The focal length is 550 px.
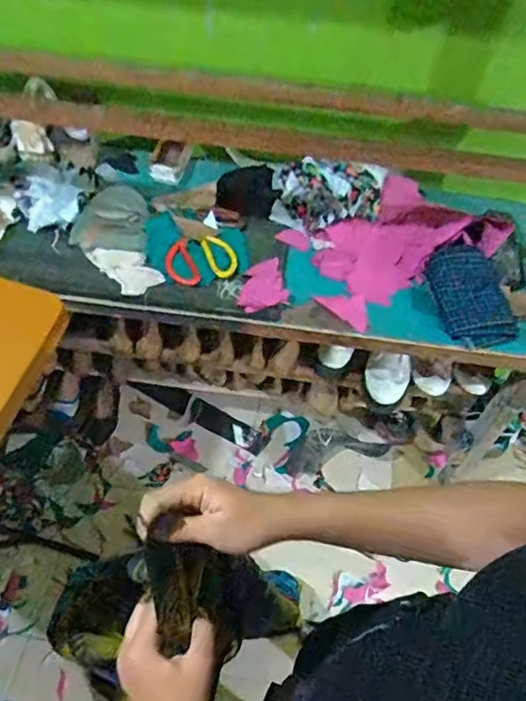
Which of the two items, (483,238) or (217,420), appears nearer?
(483,238)

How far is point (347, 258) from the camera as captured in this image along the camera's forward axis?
1087mm

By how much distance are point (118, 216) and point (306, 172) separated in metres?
0.380

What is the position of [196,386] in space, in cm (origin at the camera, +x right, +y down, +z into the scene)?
(-17.2, 9.7, 141.4)

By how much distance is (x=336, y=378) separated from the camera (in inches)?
47.97

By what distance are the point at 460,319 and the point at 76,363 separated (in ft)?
3.016

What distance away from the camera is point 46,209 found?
3.568ft

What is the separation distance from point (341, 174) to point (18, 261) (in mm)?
640

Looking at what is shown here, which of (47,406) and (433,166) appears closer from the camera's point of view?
(433,166)

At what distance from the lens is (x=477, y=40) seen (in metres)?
1.143

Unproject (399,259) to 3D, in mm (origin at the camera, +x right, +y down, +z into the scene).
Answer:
(259, -166, 1073)

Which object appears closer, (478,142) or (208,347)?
(478,142)

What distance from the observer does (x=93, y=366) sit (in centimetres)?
140.9

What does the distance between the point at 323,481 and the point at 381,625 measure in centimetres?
107.3

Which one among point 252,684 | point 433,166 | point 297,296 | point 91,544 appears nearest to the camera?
point 433,166

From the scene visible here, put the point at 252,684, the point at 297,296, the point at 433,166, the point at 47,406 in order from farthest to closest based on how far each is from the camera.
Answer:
the point at 47,406, the point at 252,684, the point at 297,296, the point at 433,166

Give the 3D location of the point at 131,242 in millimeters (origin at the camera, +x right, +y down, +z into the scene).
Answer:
(-241, -191, 1045)

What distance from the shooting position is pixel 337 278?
3.492 feet

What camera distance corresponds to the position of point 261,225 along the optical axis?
113.2 cm

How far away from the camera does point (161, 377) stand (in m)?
1.410

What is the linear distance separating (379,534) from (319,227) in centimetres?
82.0

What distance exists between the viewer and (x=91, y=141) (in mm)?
1232

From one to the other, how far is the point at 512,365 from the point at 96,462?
1.056 m
